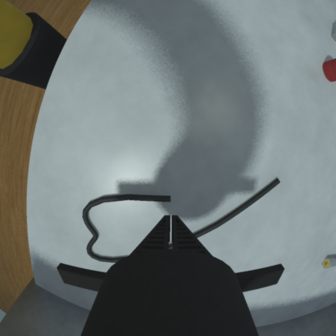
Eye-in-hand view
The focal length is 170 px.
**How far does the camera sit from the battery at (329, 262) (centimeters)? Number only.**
18.6

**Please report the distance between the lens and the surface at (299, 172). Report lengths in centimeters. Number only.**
16.3

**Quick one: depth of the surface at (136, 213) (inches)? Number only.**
6.6

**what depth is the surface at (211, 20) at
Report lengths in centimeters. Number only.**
12.8

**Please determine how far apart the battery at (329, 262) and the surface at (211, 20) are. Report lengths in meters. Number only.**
0.431

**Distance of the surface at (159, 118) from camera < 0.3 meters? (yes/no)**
yes

